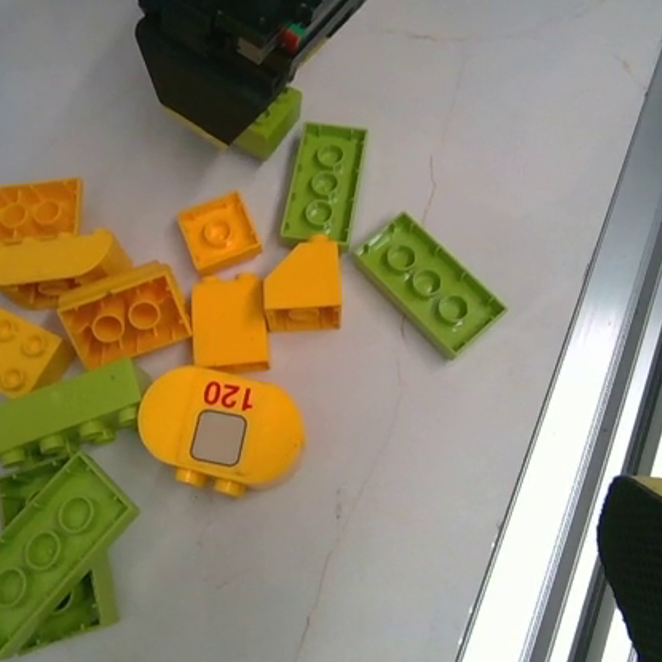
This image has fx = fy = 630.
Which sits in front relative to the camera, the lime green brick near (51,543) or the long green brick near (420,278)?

lime green brick

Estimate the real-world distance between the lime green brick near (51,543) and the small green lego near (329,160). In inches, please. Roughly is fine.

8

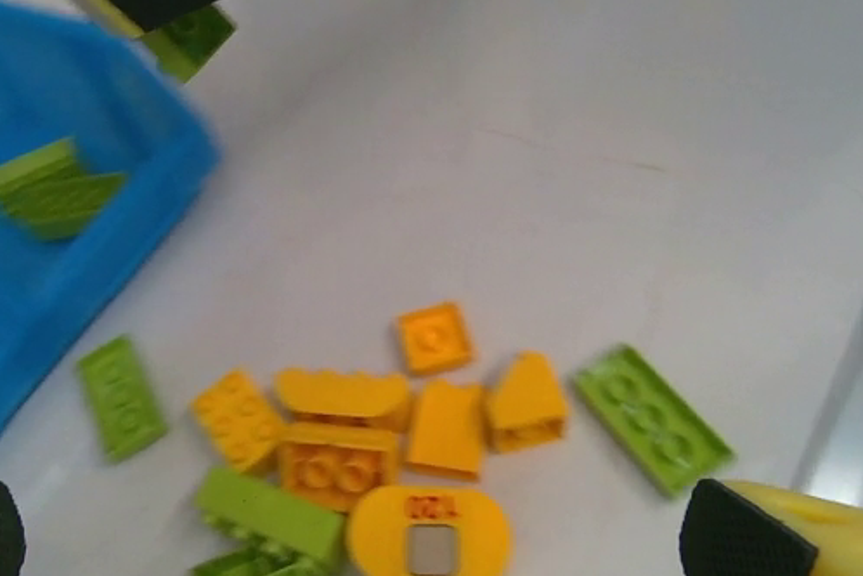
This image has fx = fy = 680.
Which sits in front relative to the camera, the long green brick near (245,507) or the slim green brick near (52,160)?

long green brick

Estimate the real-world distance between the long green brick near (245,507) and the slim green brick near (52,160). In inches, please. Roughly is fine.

11

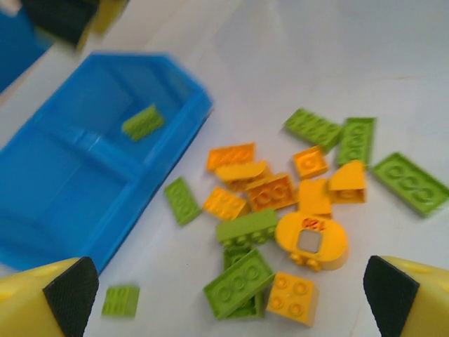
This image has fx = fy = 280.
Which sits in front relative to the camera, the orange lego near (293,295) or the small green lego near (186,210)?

orange lego

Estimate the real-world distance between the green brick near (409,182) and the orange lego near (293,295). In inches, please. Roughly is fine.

6

